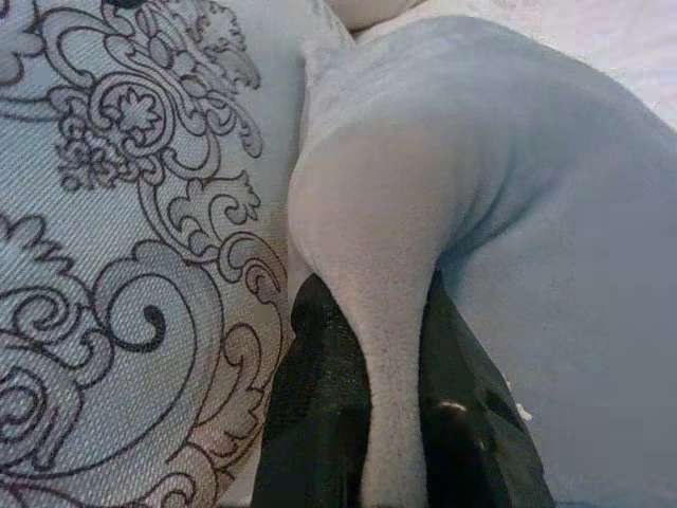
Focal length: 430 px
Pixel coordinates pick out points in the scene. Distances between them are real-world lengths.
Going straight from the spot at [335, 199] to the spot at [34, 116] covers 8.9 cm.
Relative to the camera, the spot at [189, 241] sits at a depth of 12.4 cm.
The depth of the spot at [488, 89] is 12.1 cm.
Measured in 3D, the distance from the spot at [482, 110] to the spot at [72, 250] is 10.7 cm.
